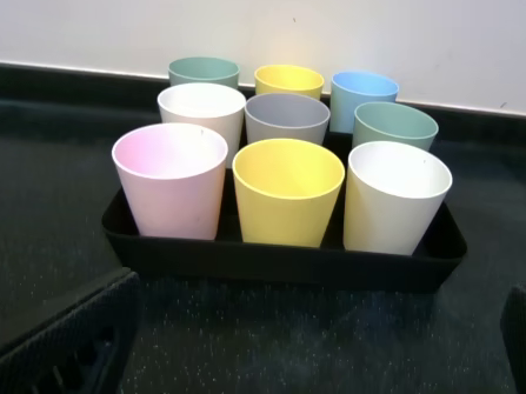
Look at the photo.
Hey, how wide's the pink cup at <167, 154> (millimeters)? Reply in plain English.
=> Side to side, the width of the pink cup at <167, 154> is about 65 millimeters.
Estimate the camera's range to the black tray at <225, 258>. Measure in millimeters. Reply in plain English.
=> The distance from the camera to the black tray at <225, 258> is 262 millimeters.
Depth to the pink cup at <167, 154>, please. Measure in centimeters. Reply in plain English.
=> The z-distance from the camera to the pink cup at <167, 154> is 28.3 centimeters.
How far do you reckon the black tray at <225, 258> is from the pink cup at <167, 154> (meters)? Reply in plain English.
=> The actual distance between the black tray at <225, 258> and the pink cup at <167, 154> is close to 0.089 meters.
